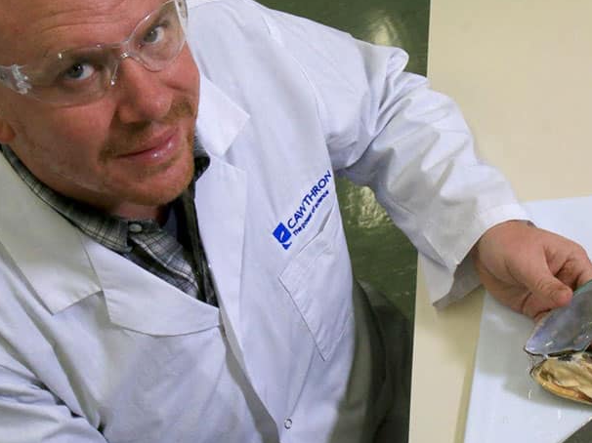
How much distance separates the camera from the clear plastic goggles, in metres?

0.763

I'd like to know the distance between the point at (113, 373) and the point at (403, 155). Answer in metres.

0.329

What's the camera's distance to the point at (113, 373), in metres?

0.851

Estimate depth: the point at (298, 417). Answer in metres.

0.978

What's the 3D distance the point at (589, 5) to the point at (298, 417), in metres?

0.480

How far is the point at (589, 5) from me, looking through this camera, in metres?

1.051

